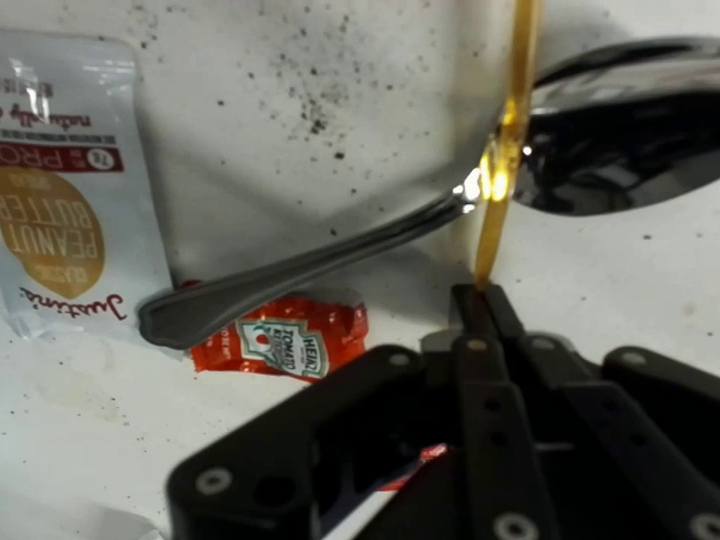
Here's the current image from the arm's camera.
Input: I need the actual distance from the thin amber stick at column 496, row 217 to the red ketchup packet at column 287, row 341, not the on-screen one. Give it in centimetres. Just the number.
Output: 8.1
Input: Please compute the straight-line distance between the spot at pixel column 85, row 136 and the shiny metal spoon at column 648, row 136. Give it in centimetres. Just the number.
Output: 14.0
Input: Now find how far the spot at pixel column 652, row 220 is from the spot at pixel column 220, row 240. Give it in centimetres. Just the number.
Output: 12.6
Input: How far does the camera sit from the red ketchup packet at column 287, row 341, in centimetres? Just the number.
Output: 18.6
Input: Depth to the shiny metal spoon at column 648, row 136, please. Give it in centimetres. Just the number.
Output: 11.0
